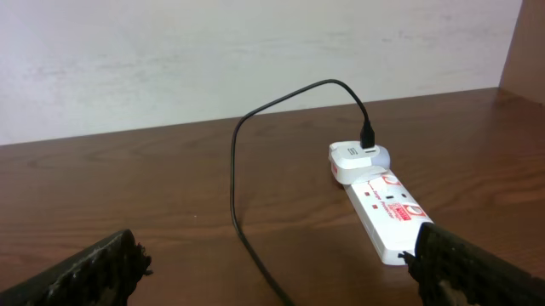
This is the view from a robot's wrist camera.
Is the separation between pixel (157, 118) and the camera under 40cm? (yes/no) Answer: no
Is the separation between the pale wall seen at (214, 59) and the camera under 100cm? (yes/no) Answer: yes
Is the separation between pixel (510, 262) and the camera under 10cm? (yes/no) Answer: no
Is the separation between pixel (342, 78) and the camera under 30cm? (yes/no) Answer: no
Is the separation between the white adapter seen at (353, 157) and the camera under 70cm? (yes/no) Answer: yes
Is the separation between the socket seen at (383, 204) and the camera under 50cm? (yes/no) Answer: yes
